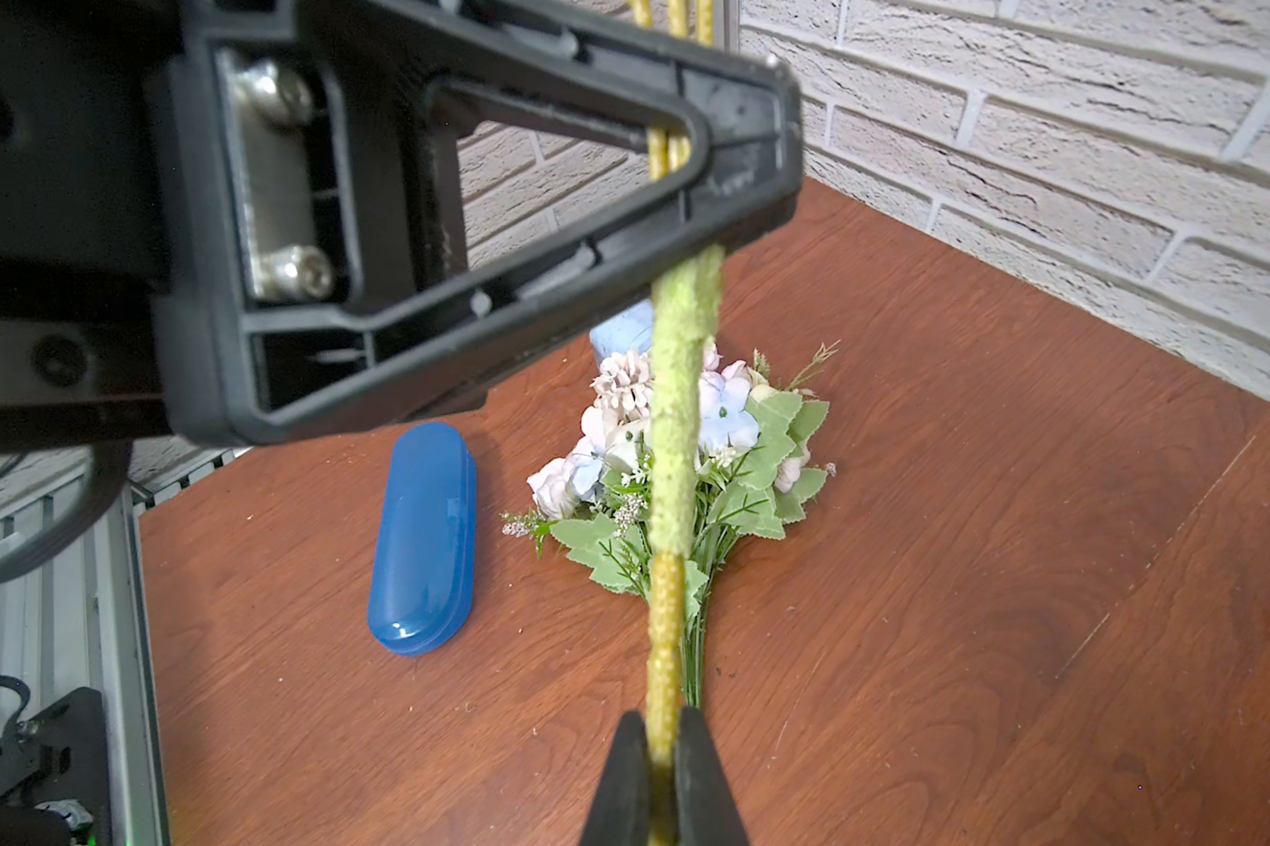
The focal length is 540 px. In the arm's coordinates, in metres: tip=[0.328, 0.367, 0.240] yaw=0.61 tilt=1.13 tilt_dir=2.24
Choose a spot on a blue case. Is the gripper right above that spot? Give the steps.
Blue case: pixel (425, 551)
Going straight down, the gripper lands at: (653, 740)
Gap right in the picture ≈ -0.174 m
Gap up in the picture ≈ 0.141 m
Picture right, in the arm's axes = (cos(yaw), sin(yaw)) = (cos(0.61), sin(0.61)) = (0.820, 0.573)
Picture up, in the arm's axes = (-sin(yaw), cos(yaw)) = (-0.573, 0.820)
Move = gap right × picture right + gap up × picture up = -0.174 × (0.820, 0.573) + 0.141 × (-0.573, 0.820) = (-0.223, 0.016) m
New position = tip + move = (0.328, 0.367) + (-0.223, 0.016) = (0.105, 0.383) m
Distance to move = √((-0.223)² + 0.016²) = 0.224 m
Lined up (within 0.02 m)? 0.224 ≥ 0.02, so no
